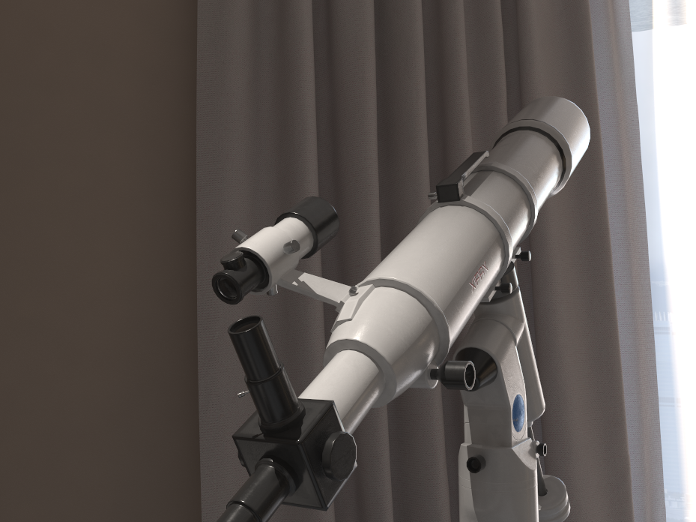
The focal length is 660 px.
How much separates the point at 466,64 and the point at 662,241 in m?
0.72

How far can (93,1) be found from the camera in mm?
1355

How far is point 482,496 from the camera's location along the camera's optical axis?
705 mm

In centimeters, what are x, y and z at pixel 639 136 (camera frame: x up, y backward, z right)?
(31, -157, 72)

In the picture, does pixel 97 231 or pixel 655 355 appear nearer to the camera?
pixel 97 231

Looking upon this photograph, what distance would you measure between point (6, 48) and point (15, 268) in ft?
1.37

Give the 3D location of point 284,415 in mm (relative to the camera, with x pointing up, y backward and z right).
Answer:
(-98, -424, -40)

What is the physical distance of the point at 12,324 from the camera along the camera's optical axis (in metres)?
1.27

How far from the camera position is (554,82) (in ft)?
4.87

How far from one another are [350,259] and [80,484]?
0.65m

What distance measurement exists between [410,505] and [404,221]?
0.56m

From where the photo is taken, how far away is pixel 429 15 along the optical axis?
1.48m

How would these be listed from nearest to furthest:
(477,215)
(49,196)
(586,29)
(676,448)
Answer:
(477,215) → (49,196) → (586,29) → (676,448)

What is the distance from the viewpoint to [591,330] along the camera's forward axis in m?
1.39

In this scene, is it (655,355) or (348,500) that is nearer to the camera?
(348,500)

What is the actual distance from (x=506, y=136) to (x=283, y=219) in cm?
43

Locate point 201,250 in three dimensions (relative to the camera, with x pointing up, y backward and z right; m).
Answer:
(0.02, -1.28, -0.28)

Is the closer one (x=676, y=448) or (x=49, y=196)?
(x=49, y=196)

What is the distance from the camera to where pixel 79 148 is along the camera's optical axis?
4.35 feet

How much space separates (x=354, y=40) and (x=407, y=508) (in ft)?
3.09

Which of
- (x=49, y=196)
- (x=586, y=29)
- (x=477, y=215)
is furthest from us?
(x=586, y=29)

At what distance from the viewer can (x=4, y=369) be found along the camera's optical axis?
1.26 m

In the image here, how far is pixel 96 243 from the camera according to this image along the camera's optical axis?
1.32 meters
